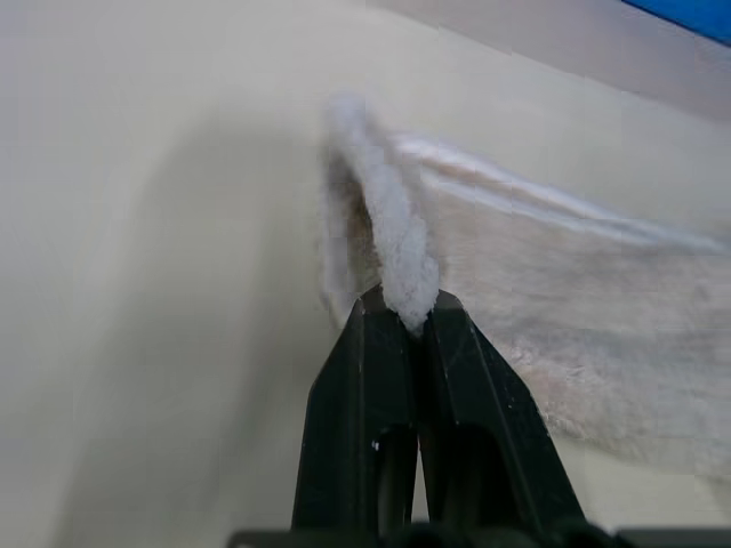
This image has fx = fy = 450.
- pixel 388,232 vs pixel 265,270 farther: Pixel 265,270
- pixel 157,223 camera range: 13.2 cm
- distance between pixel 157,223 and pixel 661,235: 19.2 cm
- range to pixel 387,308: 7.6 cm
